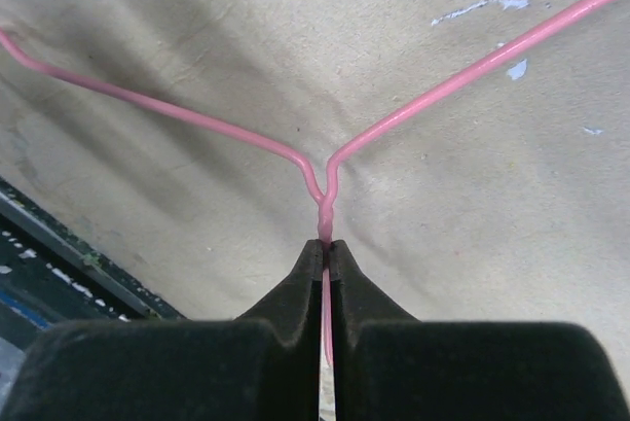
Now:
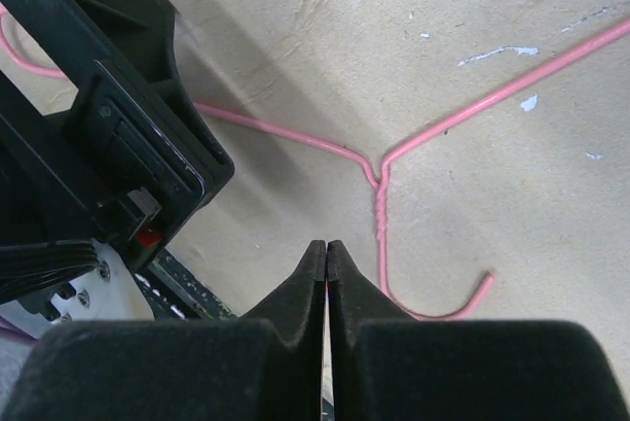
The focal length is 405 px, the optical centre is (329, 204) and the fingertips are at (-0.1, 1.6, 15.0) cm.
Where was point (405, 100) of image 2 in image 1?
[367, 71]
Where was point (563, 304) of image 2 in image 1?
[554, 296]
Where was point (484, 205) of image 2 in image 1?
[465, 192]
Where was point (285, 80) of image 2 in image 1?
[219, 52]
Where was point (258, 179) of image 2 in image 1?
[195, 175]
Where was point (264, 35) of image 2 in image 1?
out of view
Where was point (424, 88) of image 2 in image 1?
[390, 55]
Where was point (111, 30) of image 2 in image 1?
out of view
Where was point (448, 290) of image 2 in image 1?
[427, 287]
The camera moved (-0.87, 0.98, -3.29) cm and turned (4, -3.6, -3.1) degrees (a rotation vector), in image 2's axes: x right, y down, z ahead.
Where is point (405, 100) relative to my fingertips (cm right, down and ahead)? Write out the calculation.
Match in image 1: (367, 71)
Lens distortion: small
With the camera's turn undone = (367, 71) rotated by (-4, 3.6, 3.1) degrees = (398, 104)
Shift in x = 398 - 405 = -7 px, too small to triangulate
Estimated depth ~ 18.7 cm
Right of the camera = (x - centre x) * depth / focal length = (405 - 329) * 18.7 / 405 = 3.5 cm
Down from the camera = (y - centre y) * depth / focal length = (100 - 204) * 18.7 / 405 = -4.8 cm
From the fingertips = (right, down, depth) - fingertips = (3.5, -4.8, 18.7) - (-0.1, 1.6, 15.0) = (3.6, -6.4, 3.7) cm
Between the fingers? no
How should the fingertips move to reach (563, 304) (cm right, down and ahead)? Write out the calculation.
Match in image 1: (554, 296)
Lens distortion: small
With the camera's turn undone = (554, 296) rotated by (-4, 3.6, 3.1) degrees = (587, 344)
Shift in y = 344 - 304 = 40 px
Pixels from centre = 344 - 204 = 140 px
Depth = (focal length * move down - pixels from centre * move ahead) / shift = (405 * 0.98 - 140 * (-3.29)) / 40 = (396.9 - (-460.6)) / 40 = 857.5 / 40 = 21.4 cm
Right of the camera ~ 12.5 cm
Down from the camera ~ 5.4 cm
From the fingertips = (right, down, depth) - fingertips = (12.5, 5.4, 21.4) - (-0.1, 1.6, 15.0) = (12.6, 3.8, 6.4) cm
Between the fingers? no
